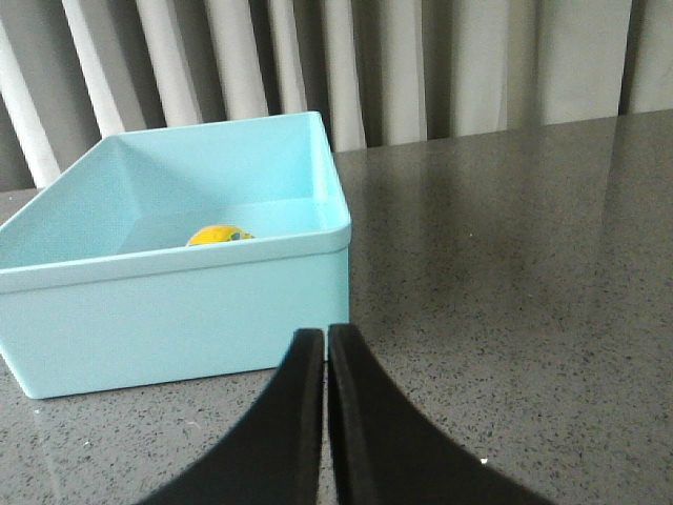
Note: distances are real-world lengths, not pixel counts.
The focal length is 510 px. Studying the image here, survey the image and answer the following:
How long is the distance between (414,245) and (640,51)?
524mm

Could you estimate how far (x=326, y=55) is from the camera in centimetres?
70.9

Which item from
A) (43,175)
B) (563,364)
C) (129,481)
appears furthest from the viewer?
(43,175)

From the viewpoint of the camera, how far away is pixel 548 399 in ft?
0.99

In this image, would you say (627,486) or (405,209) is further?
(405,209)

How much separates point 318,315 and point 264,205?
0.30 metres

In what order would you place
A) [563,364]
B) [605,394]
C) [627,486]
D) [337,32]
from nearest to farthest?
[627,486] → [605,394] → [563,364] → [337,32]

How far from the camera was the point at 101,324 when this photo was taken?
311 millimetres

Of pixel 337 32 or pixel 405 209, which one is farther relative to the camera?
pixel 337 32

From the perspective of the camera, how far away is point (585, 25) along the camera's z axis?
0.72m

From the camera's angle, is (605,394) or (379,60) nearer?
(605,394)

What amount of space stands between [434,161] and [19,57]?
1.781 ft

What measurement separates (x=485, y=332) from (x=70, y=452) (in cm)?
26.9

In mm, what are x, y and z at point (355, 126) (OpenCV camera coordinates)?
(27, -150, 754)

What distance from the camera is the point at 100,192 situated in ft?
1.64

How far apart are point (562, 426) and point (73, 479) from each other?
267 mm

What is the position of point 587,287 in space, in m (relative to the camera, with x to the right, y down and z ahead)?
(0.192, 0.045, 0.398)

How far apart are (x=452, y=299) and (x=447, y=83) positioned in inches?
17.80

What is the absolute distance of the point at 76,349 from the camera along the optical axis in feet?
1.04

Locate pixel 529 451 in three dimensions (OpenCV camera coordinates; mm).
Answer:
(100, 116, 272)

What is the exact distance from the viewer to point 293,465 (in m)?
0.07

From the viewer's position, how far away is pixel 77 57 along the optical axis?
0.71 meters

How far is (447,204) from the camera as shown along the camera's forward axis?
0.56 metres
